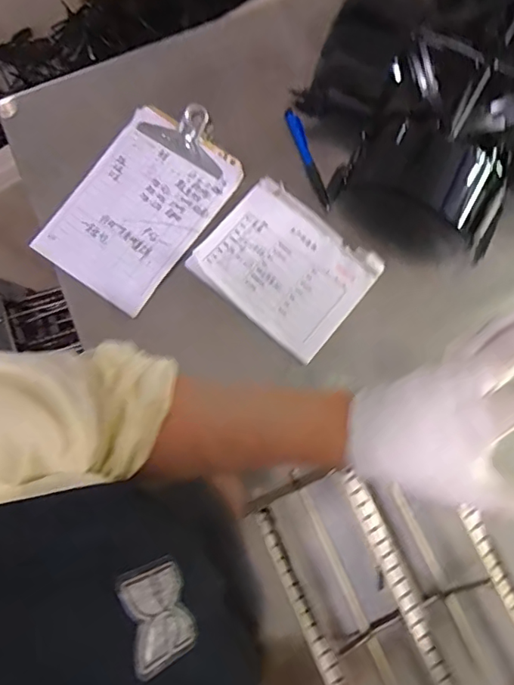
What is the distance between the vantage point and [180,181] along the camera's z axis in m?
0.617

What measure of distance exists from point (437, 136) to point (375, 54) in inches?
5.04

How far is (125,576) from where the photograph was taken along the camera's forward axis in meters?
0.282

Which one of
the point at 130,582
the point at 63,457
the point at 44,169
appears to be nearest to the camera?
the point at 130,582

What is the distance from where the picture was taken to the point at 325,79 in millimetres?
618

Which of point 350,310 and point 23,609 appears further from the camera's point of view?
point 350,310

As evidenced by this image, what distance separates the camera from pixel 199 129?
61.7 cm

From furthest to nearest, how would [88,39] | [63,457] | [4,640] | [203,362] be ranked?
[88,39], [203,362], [63,457], [4,640]

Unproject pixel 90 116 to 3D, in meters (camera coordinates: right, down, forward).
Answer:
(-0.221, -0.299, 0.710)

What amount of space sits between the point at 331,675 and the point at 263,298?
14.46 inches

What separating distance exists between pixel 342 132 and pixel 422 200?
14.5cm

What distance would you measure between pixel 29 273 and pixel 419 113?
730 millimetres

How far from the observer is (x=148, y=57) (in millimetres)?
684

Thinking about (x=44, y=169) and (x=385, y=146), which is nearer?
(x=385, y=146)

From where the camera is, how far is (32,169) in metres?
0.735

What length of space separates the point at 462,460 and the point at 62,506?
0.747ft

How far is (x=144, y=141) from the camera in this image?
624mm

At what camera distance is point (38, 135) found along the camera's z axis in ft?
2.295

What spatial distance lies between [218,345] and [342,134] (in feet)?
0.998

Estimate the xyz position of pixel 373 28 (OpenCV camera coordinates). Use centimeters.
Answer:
(12.7, -34.2, 58.5)

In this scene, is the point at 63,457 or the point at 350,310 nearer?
the point at 63,457

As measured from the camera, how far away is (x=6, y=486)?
270 millimetres

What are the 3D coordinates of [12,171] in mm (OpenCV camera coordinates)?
(-329, -231, 722)
